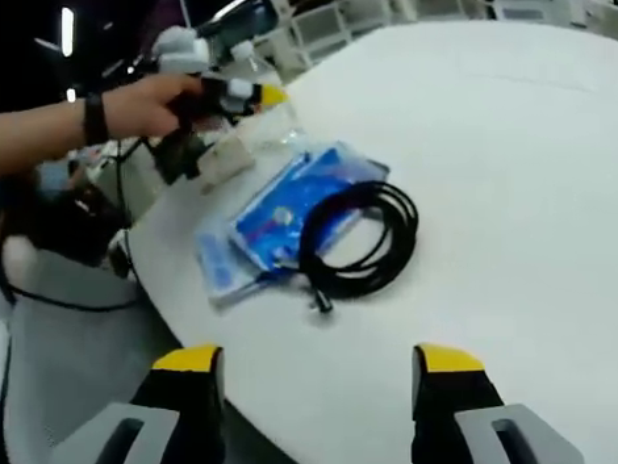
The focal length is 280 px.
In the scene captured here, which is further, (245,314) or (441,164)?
(441,164)

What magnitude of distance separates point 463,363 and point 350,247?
0.168 meters

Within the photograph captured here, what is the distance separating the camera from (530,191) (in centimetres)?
19.3

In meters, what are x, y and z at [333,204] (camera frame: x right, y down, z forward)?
(0.022, -0.026, 0.256)

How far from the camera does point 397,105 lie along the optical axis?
1.244ft

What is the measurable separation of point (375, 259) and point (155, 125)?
0.845 ft

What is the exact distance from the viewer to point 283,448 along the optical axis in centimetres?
14.6

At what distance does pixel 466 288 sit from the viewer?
0.173 metres

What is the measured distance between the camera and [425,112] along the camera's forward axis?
33.9 centimetres

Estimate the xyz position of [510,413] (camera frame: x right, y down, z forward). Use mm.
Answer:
(50, 46, 44)

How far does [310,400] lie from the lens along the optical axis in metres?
0.166

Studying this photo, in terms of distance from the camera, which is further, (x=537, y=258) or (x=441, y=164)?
(x=441, y=164)

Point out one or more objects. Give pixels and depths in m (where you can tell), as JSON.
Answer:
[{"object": "coiled black cable", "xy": [359, 235]}, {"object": "blue packet", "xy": [270, 216], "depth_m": 0.263}]

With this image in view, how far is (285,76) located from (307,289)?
398.6 centimetres

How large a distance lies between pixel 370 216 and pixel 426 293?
3.74 inches

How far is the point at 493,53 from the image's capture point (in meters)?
0.400

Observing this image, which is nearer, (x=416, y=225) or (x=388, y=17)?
(x=416, y=225)

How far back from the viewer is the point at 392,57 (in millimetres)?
555
